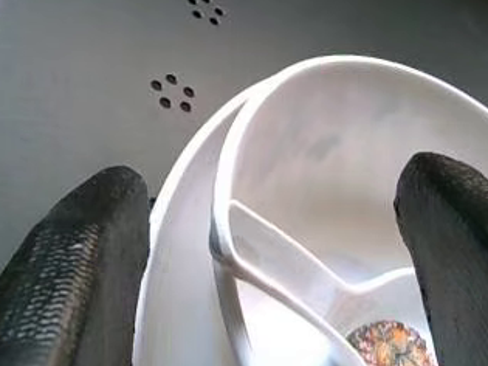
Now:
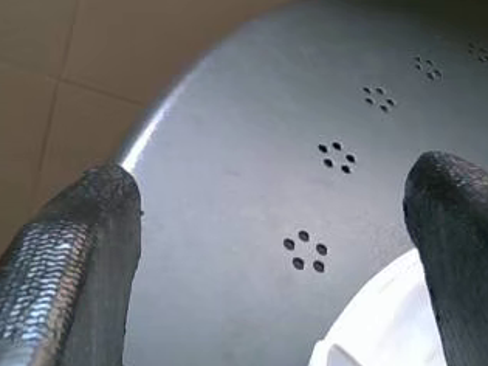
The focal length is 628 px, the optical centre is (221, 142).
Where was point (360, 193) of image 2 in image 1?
[228, 42]
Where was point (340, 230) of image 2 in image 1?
[208, 76]
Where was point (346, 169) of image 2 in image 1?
[214, 21]
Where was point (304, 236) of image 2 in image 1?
[171, 79]
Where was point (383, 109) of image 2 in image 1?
out of view
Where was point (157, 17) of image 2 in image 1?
out of view
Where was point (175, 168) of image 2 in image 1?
[41, 9]
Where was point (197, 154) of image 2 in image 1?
out of view
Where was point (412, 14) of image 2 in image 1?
out of view
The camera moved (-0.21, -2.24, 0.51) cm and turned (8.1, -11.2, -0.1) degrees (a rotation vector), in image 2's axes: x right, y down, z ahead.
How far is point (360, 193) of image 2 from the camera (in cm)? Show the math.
Same point in image 1: (228, 42)
Lens distortion: small
With the camera's turn undone = (228, 42) rotated by (-8.1, 11.2, 0.1) degrees = (352, 131)
Disparity in y = 131 - 193 = -62 px
Pixels from centre = 131 - 142 = -11 px
Depth = (focal length * move down - pixels from centre * move ahead) / disparity = (628 * (-2.24) - (-11) * 0.51) / (-62) = (-1406.72 - (-5.61)) / (-62) = -1401.11 / (-62) = 22.6 cm
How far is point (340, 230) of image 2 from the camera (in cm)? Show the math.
Same point in image 1: (208, 76)
Lens distortion: small
With the camera's turn undone = (208, 76) rotated by (-8.1, 11.2, 0.1) degrees = (332, 165)
Disparity in y = 165 - 230 = -65 px
Pixels from centre = 165 - 142 = 23 px
Depth = (focal length * move down - pixels from centre * move ahead) / disparity = (628 * (-2.24) - 23 * 0.51) / (-65) = (-1406.72 - 11.73) / (-65) = -1418.45 / (-65) = 21.8 cm
